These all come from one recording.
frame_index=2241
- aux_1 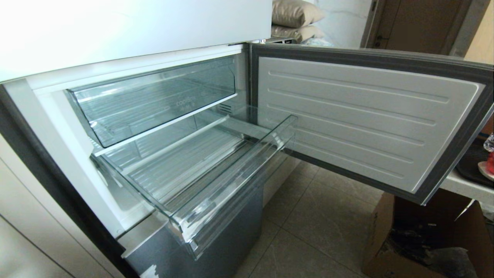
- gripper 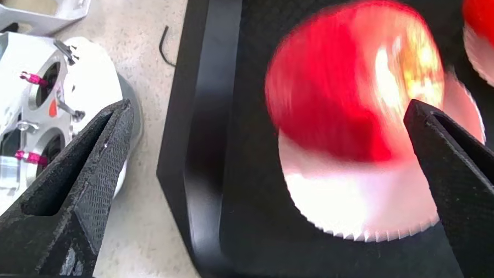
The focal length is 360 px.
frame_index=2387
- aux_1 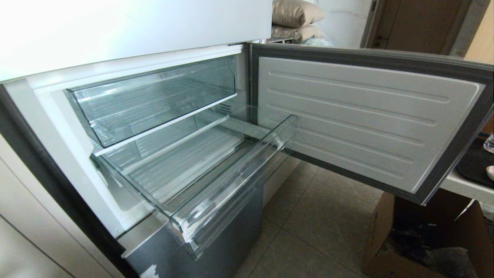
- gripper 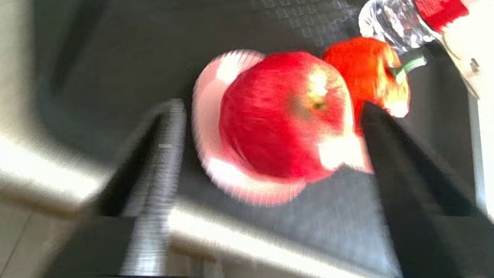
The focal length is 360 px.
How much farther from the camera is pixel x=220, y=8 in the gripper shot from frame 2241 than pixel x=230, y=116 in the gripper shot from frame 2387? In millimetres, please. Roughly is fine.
95
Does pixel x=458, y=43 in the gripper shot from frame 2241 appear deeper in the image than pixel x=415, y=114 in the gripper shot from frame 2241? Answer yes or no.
yes
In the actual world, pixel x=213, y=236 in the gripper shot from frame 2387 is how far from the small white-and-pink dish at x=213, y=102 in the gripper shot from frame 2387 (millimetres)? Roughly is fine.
85
